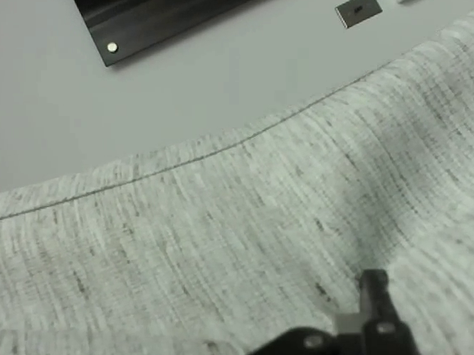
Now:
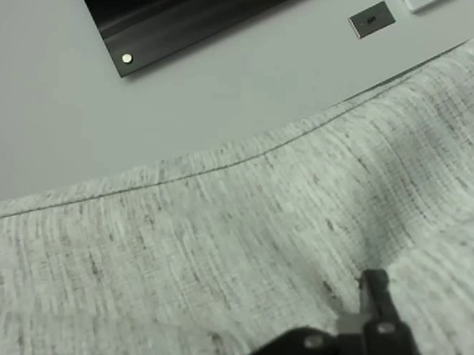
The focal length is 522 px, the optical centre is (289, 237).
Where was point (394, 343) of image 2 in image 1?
on the gripper
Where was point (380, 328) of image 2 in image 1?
on the gripper
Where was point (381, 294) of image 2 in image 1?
on the gripper
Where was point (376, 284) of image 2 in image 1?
on the gripper
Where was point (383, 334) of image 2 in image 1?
on the gripper
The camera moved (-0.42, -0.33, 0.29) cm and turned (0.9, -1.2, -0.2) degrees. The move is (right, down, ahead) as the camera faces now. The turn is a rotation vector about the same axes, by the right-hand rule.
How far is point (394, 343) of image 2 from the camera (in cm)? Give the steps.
In image 1: it moves with the camera, so can't triangulate
Estimated depth ≈ 11.7 cm
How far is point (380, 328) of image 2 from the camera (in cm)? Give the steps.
In image 1: it moves with the camera, so can't triangulate
Estimated depth ≈ 12.6 cm
